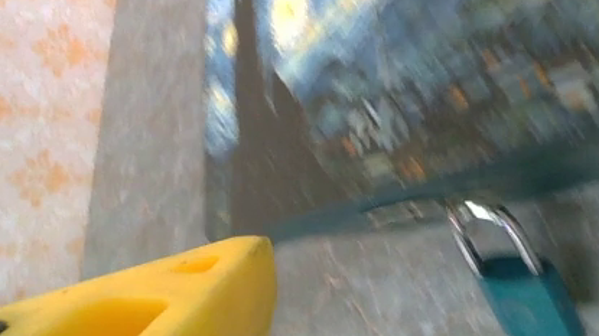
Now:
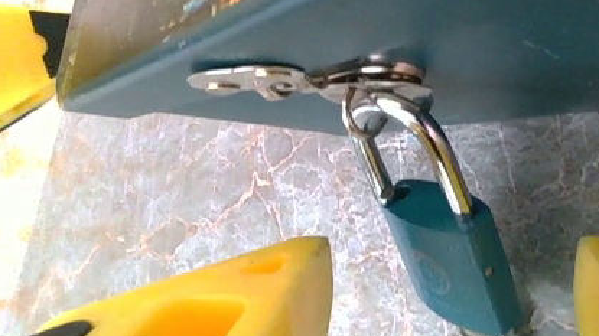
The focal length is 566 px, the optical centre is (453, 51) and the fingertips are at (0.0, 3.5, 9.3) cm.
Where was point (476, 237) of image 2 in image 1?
[549, 285]
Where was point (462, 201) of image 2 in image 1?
[536, 263]
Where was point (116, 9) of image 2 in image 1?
[277, 179]
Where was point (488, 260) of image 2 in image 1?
[558, 297]
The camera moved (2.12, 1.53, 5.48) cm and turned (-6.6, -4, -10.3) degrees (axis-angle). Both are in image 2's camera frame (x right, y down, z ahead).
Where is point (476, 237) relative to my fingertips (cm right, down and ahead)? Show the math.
Match in image 1: (549, 285)
Lens distortion: small
Corrected for the turn = (549, 285) rotated by (6.6, 4, 10.3) degrees = (549, 231)
Parallax in x = 549 - 476 = 73 px
Pixels from centre = 549 - 453 = 96 px
Depth = (focal length * move right - pixels from centre * move ahead) / parallax = (566 * 2.12 - 96 * 5.48) / 73 = (1199.92 - 526.08) / 73 = 673.84 / 73 = 9.2 cm
Right of the camera = (x - centre x) * depth / focal length = (476 - 453) * 9.2 / 566 = 0.4 cm
Down from the camera = (y - centre y) * depth / focal length = (237 - 51) * 9.2 / 566 = 3.0 cm
From the fingertips = (right, down, depth) - fingertips = (0.4, 3.0, 9.2) - (0.0, 3.5, 9.3) = (0.4, -0.5, -0.1) cm
Would closing now pinch that exact spot? yes
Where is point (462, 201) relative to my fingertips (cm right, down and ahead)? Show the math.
Match in image 1: (536, 263)
Lens distortion: small
Corrected for the turn = (536, 263) rotated by (6.6, 4, 10.3) degrees = (540, 208)
Parallax in x = 540 - 462 = 78 px
Pixels from centre = 540 - 453 = 87 px
Depth = (focal length * move right - pixels from centre * move ahead) / parallax = (566 * 2.12 - 87 * 5.48) / 78 = (1199.92 - 476.76) / 78 = 723.16 / 78 = 9.3 cm
Right of the camera = (x - centre x) * depth / focal length = (462 - 453) * 9.3 / 566 = 0.1 cm
Down from the camera = (y - centre y) * depth / focal length = (201 - 51) * 9.3 / 566 = 2.5 cm
From the fingertips = (right, down, depth) - fingertips = (0.1, 2.5, 9.3) - (0.0, 3.5, 9.3) = (0.1, -1.0, 0.0) cm
Would closing now pinch that exact spot? yes
